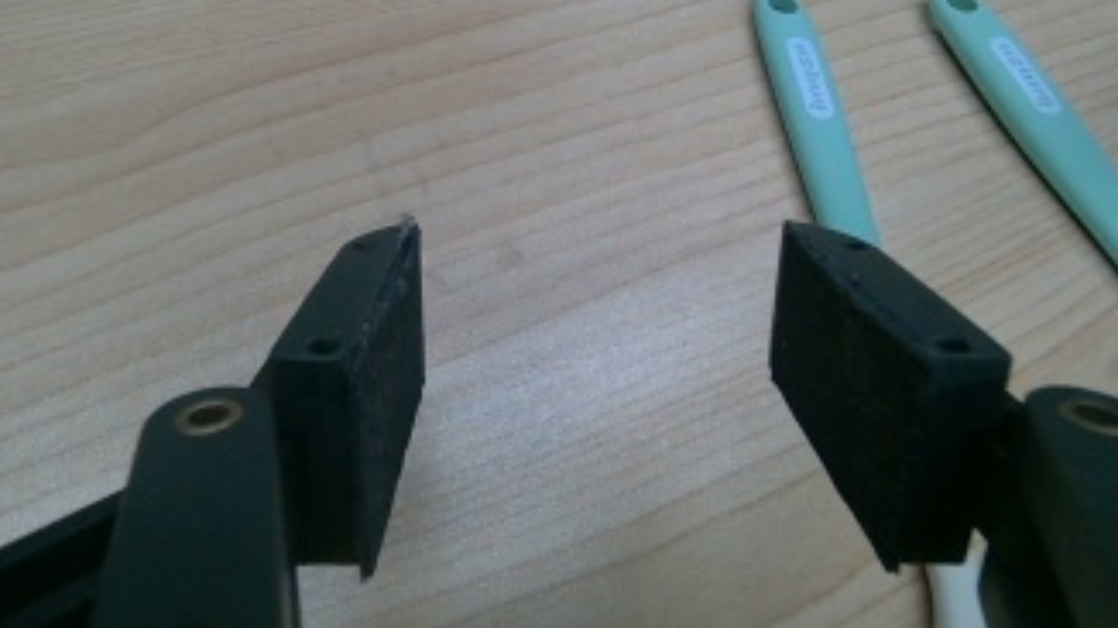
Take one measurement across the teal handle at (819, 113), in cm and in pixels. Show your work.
Actual span ~ 1.4 cm
Opposite edges: (787, 125), (842, 106)
Span in the image = sqrt((842 - 787)**2 + (125 - 106)**2) = 58 px
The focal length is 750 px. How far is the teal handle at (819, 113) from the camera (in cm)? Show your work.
Depth = focal length * actual span / span in the image = 750 * 1.4 / 58 = 18.1 cm
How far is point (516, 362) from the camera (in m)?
0.143
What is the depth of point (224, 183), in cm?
15.4
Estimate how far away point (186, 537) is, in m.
0.054
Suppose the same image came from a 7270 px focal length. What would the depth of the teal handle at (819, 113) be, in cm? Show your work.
Depth = focal length * actual span / span in the image = 7270 * 1.4 / 58 = 175.5 cm
